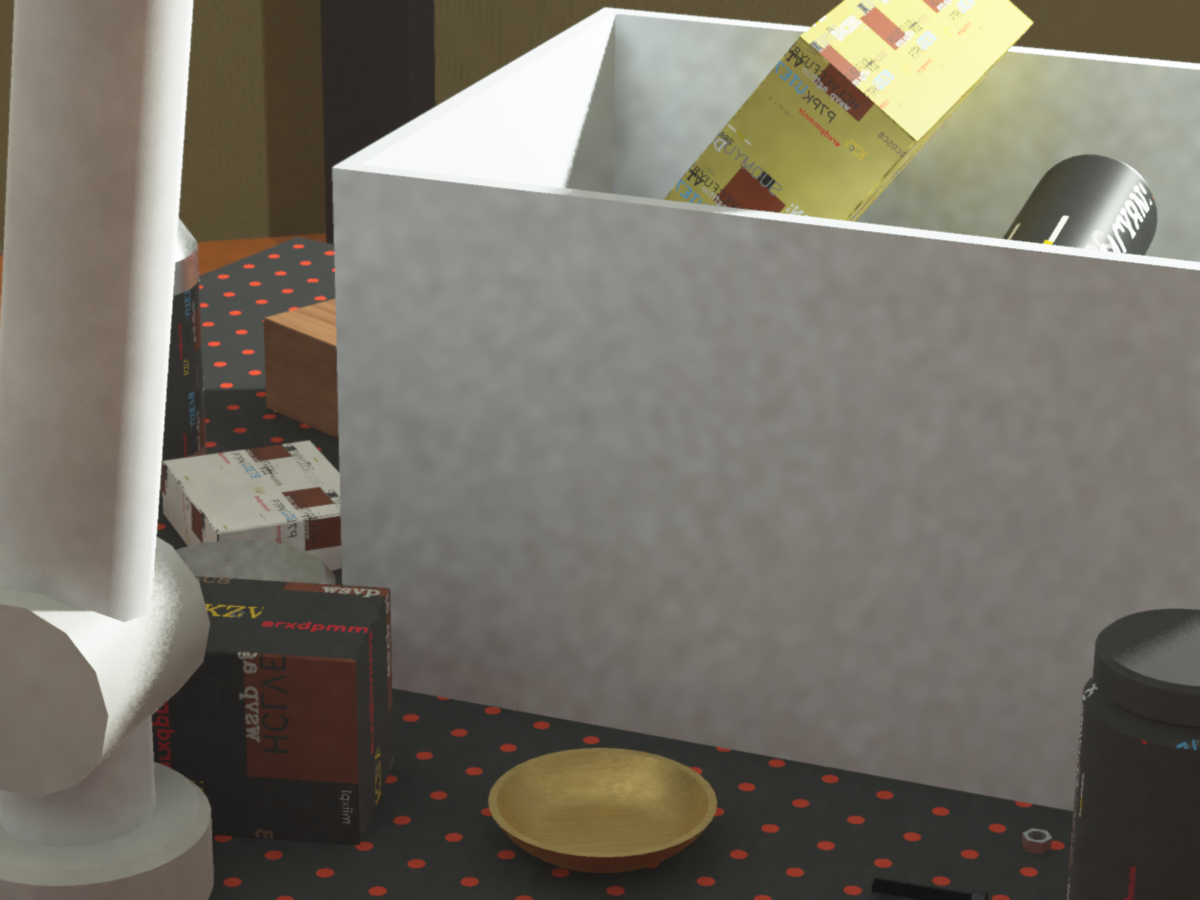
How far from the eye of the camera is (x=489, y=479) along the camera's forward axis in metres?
1.157

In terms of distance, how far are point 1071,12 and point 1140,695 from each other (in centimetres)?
389.6

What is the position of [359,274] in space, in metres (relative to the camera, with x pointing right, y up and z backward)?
(-0.094, 0.069, -1.147)

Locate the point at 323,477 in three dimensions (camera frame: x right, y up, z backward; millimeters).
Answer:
(-128, -13, -1350)

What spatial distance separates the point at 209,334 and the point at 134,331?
26.66 inches

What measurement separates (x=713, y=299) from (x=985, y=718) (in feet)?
0.626

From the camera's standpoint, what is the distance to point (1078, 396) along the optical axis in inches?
41.63

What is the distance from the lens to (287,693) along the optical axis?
1.064 m

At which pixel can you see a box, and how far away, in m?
(257, 498), 1.325 m

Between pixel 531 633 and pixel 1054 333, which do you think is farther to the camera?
pixel 531 633

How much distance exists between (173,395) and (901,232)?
1.490 feet

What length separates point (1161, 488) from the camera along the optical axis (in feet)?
3.471

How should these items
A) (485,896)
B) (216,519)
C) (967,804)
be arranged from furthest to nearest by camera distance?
(216,519) > (967,804) > (485,896)

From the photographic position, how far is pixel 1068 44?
471.9 centimetres

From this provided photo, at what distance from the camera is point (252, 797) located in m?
1.082

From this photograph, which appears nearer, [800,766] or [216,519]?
[800,766]

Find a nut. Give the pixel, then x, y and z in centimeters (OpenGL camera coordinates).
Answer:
(1036, 841), at (16.1, -14.5, -108.2)

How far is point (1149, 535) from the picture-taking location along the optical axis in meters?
1.066

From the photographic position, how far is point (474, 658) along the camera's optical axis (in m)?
1.188
